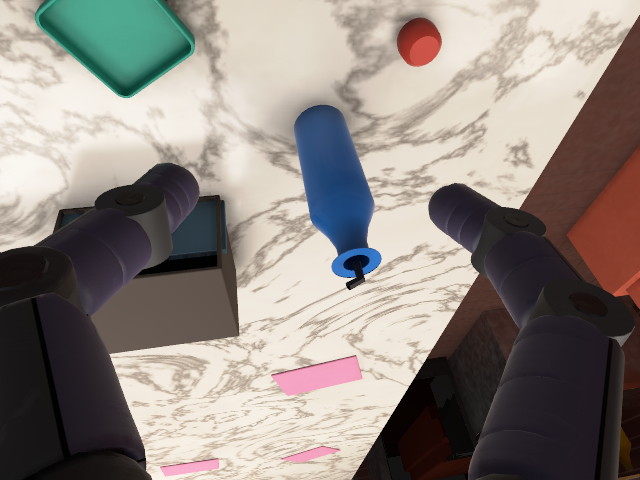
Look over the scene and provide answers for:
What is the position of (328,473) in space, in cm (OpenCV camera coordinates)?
(5.0, 136.8, 241.8)

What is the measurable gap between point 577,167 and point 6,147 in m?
2.26

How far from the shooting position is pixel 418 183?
569mm

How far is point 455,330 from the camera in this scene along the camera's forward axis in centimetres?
340.3

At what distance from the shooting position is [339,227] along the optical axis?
360mm

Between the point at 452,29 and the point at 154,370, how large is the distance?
85.4 cm

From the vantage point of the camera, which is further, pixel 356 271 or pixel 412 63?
pixel 412 63

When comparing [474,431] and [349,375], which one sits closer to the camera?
[349,375]

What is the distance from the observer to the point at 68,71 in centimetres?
37.2

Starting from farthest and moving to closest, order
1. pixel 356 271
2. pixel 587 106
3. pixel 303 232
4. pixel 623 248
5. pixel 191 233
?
1. pixel 623 248
2. pixel 587 106
3. pixel 303 232
4. pixel 191 233
5. pixel 356 271

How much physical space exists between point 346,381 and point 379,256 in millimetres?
891

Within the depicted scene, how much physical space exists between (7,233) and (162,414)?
0.79 m

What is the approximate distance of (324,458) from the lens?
203.2 cm

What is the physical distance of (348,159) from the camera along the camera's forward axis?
0.39 m

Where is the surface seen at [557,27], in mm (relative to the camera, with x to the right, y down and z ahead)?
(241, -216, 419)

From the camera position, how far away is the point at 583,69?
465 millimetres

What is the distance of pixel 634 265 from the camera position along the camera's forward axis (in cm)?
205.8

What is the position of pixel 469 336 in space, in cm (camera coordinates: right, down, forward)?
(125.1, 80.8, 345.4)

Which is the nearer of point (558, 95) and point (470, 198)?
point (470, 198)

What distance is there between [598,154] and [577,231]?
594 mm

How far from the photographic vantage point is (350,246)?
348mm

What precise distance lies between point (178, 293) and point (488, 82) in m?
0.42

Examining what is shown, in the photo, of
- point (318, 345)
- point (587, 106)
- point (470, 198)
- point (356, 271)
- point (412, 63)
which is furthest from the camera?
point (587, 106)
